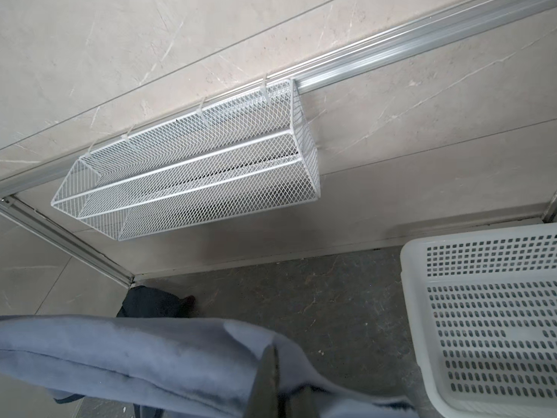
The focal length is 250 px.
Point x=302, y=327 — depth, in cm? That's 56.1 cm.
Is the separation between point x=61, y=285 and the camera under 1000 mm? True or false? true
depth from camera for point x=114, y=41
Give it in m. Looks like 0.357 m.
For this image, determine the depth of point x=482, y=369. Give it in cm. I'd estimate 40.4 cm.
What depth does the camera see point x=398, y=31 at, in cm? Looks like 30.0 cm.
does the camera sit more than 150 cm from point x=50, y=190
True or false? false
